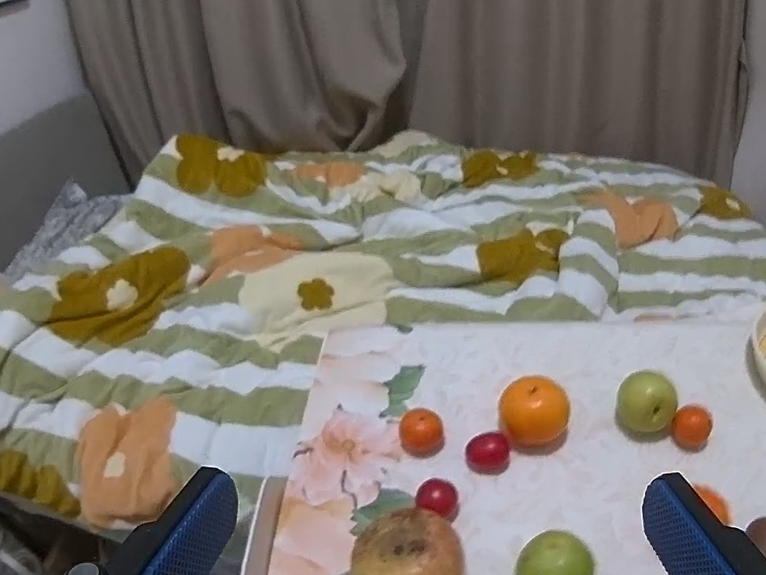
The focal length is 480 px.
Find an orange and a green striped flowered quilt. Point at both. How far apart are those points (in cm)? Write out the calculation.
Orange: at (534, 408), depth: about 36.8 cm
Green striped flowered quilt: at (162, 352), depth: about 74.9 cm
Gap in the image plane: about 56.9 cm
Depth gap = 74.9 - 36.8 = 38.1 cm
Distance = sqrt(gap in the image plane^2 + depth gap^2) = sqrt(56.9^2 + 38.1^2) = 68.5 cm
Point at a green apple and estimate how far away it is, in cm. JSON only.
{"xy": [647, 401], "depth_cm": 37.0}
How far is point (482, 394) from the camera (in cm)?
43.6
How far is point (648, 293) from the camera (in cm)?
86.8
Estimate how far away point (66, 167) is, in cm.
105.5
